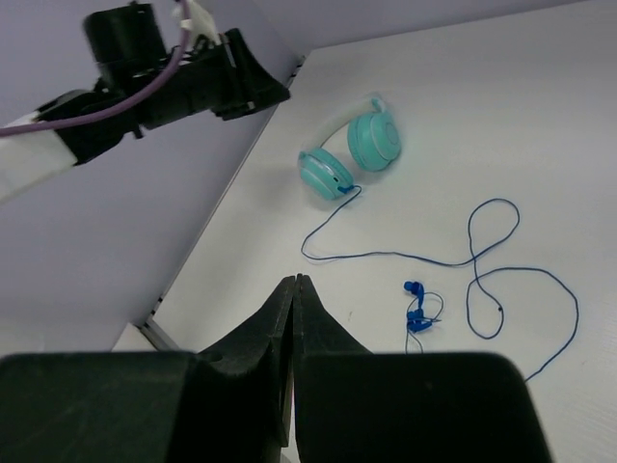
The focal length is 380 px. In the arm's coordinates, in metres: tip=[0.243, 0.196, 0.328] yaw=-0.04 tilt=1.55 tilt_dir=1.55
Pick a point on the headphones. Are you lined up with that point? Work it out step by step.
Headphones: pixel (373, 140)
Where the gripper would land, going straight down: (499, 421)
Offset right in the image ≈ -0.042 m
Offset up in the image ≈ 0.344 m
Image right, in the arm's axes = (cos(yaw), sin(yaw)) = (cos(-0.04), sin(-0.04)) = (0.999, -0.040)
Image up, in the arm's axes = (-sin(yaw), cos(yaw)) = (0.040, 0.999)
Move = offset right * image right + offset up * image up = -0.042 * (0.999, -0.040) + 0.344 * (0.040, 0.999) = (-0.028, 0.345) m
Target = tip + move = (0.243, 0.196) + (-0.028, 0.345) = (0.215, 0.541) m
Distance to move = sqrt((-0.028)^2 + 0.345^2) = 0.346 m
Lined up (within 0.02 m)? 0.346 >= 0.02, so no
